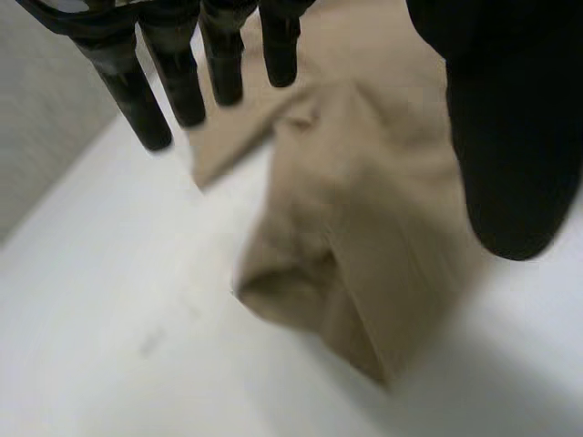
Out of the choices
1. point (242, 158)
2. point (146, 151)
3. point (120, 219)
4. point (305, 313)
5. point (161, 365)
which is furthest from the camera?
point (146, 151)

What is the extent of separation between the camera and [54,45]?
637 millimetres

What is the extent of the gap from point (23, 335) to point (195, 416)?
33.4cm

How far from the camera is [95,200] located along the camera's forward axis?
549 mm

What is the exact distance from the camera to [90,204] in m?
0.552

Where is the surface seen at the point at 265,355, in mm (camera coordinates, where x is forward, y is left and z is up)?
(243, 18, -91)

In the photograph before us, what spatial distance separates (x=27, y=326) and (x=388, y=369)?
18.25 inches

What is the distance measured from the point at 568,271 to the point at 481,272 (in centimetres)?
4.1

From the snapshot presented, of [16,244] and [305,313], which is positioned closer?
[305,313]

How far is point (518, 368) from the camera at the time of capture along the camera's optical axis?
0.563 feet

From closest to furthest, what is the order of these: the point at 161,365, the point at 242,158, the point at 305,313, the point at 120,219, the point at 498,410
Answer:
the point at 498,410 < the point at 305,313 < the point at 161,365 < the point at 242,158 < the point at 120,219

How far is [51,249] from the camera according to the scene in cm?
53.9

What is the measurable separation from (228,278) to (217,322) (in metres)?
0.038

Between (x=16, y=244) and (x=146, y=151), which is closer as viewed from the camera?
(x=146, y=151)

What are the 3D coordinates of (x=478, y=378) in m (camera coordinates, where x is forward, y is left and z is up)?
(0.178, -0.093, -0.079)

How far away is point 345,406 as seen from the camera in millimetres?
200

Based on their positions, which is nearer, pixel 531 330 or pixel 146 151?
pixel 531 330

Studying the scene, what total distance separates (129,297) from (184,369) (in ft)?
0.410

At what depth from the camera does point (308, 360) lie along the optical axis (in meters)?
0.225

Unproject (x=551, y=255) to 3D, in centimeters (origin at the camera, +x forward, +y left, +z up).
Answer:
(19.0, -13.9, -1.8)

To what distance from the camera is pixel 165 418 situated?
25.7 cm

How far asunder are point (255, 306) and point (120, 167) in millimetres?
419

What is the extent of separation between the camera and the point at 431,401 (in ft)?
0.599
